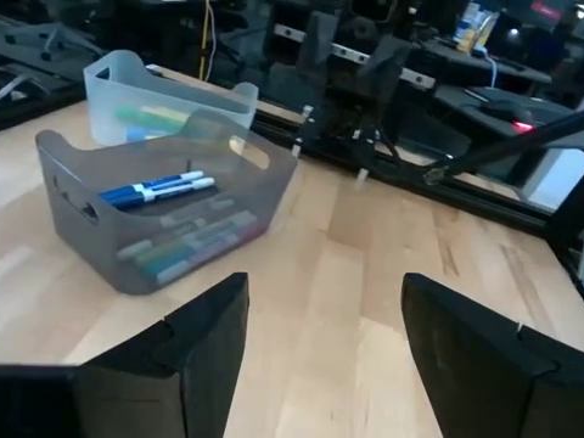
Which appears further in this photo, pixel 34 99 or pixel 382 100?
pixel 34 99

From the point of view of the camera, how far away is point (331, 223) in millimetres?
467

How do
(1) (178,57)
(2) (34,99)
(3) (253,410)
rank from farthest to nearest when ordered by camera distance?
(1) (178,57) → (2) (34,99) → (3) (253,410)

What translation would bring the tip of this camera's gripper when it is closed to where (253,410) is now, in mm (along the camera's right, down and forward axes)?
(-31, 102, 138)

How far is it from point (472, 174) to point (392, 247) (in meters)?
0.363

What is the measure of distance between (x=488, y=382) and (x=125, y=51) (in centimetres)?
57.7

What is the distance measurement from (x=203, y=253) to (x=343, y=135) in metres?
0.338

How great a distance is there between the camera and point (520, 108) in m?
0.952

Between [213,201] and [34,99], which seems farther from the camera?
[34,99]

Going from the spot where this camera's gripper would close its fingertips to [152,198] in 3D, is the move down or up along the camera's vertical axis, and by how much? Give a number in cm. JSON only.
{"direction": "up", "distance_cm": 4.0}

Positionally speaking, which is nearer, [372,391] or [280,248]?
[372,391]

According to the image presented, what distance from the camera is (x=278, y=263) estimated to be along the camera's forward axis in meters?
0.378

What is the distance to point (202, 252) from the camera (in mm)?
330

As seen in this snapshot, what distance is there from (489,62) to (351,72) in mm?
929

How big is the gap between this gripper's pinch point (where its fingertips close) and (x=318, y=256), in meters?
0.298

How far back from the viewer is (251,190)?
338 millimetres

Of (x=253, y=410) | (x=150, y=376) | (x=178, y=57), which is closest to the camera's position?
(x=150, y=376)

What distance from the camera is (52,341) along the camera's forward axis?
0.246 metres

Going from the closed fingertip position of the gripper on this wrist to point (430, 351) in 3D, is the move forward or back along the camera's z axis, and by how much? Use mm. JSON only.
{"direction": "back", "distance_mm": 26}

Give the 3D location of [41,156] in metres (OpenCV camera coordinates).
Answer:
(-0.184, -0.046, 0.283)

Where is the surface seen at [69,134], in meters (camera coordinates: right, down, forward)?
(-0.268, -0.102, 0.466)

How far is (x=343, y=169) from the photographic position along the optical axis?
0.608 m

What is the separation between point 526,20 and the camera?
3.937ft

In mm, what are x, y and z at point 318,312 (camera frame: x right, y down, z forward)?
(22, 80, 340)

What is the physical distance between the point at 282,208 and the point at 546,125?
37.7 centimetres

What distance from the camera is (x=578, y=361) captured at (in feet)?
0.204

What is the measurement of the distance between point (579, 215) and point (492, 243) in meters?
0.139
